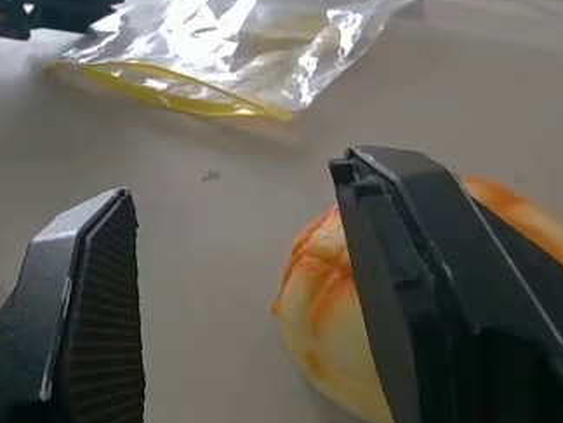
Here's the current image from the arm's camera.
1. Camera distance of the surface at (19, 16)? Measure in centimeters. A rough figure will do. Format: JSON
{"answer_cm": 48}
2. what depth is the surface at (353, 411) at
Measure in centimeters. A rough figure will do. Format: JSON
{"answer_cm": 20}
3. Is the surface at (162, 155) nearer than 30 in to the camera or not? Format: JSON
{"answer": true}
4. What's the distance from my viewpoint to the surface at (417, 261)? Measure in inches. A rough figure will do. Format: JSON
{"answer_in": 3}
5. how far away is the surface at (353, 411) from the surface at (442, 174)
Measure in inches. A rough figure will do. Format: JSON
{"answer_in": 5}
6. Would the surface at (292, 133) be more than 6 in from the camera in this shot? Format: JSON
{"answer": true}
